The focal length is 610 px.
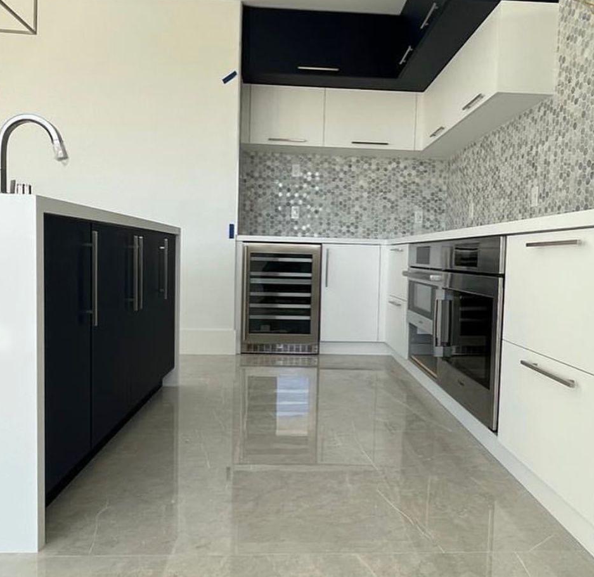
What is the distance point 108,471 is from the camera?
2038 millimetres

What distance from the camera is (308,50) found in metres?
4.31

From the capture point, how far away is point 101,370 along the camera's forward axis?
79.9 inches

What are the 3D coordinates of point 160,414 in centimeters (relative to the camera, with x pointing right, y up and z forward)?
(-61, -56, 275)

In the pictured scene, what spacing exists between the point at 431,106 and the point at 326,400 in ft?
7.78

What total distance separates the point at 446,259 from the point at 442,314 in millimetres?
260

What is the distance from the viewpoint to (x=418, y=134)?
464 cm

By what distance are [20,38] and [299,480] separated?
12.3 ft

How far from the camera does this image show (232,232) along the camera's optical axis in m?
4.30

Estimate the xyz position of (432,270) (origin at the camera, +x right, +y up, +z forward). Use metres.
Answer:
(0.68, 0.09, 3.04)

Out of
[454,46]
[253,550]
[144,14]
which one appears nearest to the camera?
[253,550]

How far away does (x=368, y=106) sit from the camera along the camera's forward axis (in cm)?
464

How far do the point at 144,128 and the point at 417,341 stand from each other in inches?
93.5

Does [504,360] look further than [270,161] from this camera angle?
No

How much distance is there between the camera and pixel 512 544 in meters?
1.53

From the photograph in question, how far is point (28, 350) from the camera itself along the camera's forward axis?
4.78 ft

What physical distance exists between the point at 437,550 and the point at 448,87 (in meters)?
3.05

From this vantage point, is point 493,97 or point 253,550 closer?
point 253,550

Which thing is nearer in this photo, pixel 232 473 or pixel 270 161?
pixel 232 473

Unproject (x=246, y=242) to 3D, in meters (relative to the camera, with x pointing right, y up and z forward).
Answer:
(-0.35, 0.32, 4.34)

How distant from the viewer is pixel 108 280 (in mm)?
2084

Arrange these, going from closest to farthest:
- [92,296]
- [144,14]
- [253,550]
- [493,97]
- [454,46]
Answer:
1. [253,550]
2. [92,296]
3. [493,97]
4. [454,46]
5. [144,14]

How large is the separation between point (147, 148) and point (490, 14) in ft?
7.83
